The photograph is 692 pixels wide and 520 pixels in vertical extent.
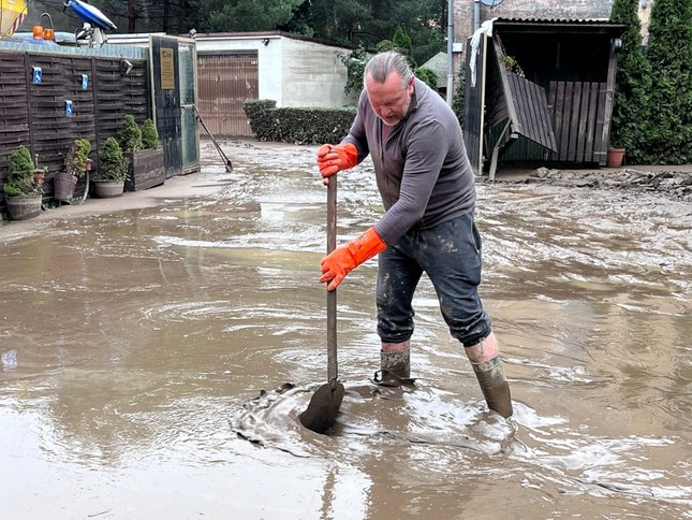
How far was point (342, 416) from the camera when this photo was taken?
3.92 meters

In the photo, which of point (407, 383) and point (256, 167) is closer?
point (407, 383)

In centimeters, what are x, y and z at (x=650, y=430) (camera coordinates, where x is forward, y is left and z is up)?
(389, -136, -76)

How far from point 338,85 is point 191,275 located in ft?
64.5

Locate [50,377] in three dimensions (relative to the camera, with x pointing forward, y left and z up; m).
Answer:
(4.47, 1.57, -0.62)

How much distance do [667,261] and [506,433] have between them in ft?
14.2

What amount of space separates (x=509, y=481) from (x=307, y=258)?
4.41m

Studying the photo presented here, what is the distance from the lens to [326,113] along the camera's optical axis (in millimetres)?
21307

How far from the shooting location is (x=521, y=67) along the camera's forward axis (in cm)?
1605

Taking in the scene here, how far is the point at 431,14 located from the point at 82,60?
69.2 feet

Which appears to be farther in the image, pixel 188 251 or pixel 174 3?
pixel 174 3

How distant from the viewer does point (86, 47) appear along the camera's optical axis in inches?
454

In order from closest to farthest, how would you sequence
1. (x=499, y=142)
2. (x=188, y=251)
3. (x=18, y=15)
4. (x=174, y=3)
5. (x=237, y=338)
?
(x=237, y=338)
(x=188, y=251)
(x=18, y=15)
(x=499, y=142)
(x=174, y=3)

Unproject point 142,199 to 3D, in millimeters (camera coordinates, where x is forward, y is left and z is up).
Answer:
(11643, 2823, 839)

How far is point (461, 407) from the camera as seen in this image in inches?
160

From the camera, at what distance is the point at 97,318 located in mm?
5634

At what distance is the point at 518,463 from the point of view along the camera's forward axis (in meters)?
3.53

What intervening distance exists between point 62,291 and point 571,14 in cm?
1439

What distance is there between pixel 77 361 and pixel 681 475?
313cm

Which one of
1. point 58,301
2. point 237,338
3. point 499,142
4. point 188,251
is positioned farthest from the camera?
point 499,142

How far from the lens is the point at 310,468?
345 centimetres

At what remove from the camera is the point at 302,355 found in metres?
4.84
